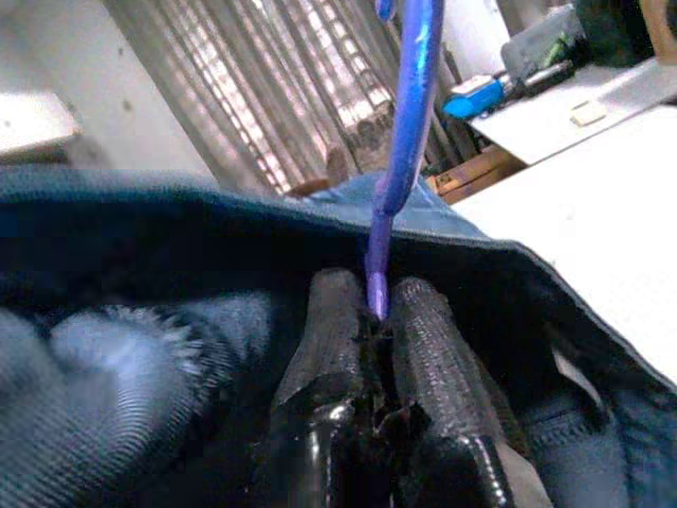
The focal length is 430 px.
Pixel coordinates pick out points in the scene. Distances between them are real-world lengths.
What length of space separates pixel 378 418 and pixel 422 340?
0.047ft

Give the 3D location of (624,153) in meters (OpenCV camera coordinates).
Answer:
(0.423, -0.140, 0.622)

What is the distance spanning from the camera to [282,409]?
0.202 feet

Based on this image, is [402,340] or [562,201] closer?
[402,340]

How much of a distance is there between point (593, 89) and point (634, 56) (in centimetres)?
10.1

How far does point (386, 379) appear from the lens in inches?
2.72

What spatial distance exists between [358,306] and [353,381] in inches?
0.82

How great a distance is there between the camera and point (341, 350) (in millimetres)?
66

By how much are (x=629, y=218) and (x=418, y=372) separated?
520mm

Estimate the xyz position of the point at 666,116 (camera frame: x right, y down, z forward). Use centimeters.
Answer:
(50.9, -20.4, 65.3)

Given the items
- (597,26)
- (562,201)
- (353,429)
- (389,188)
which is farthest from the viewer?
(597,26)

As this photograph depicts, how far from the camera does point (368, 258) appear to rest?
0.298 ft

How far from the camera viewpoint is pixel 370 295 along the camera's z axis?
0.294ft

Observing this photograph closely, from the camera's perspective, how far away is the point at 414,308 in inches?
3.01

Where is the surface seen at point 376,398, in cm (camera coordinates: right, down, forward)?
(0.6, 2.2, 6.2)

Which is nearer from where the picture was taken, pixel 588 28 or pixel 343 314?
pixel 343 314

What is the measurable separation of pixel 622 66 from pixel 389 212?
1.11 metres

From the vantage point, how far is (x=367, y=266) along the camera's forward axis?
9.2 centimetres

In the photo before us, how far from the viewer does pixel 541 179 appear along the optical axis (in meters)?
0.71

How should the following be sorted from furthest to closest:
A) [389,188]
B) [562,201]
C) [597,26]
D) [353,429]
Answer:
[597,26] → [562,201] → [389,188] → [353,429]

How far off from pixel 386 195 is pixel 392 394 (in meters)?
0.04

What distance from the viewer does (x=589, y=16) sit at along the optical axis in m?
0.96

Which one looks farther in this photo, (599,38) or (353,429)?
(599,38)
